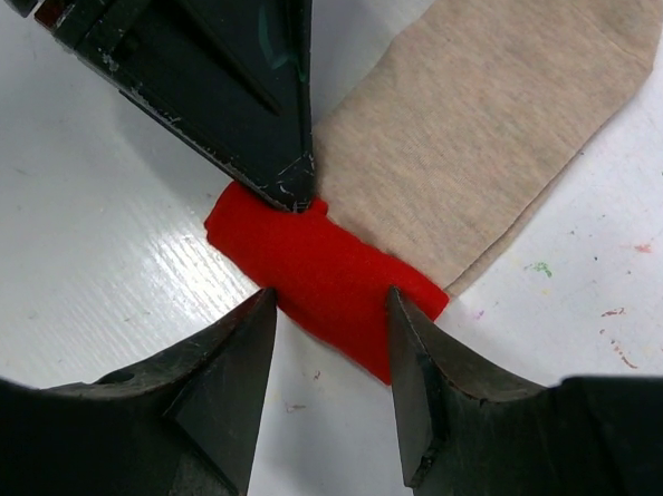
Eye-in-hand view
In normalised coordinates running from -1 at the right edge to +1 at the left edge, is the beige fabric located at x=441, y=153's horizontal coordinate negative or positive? negative
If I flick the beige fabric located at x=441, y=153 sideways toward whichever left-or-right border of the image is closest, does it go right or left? right
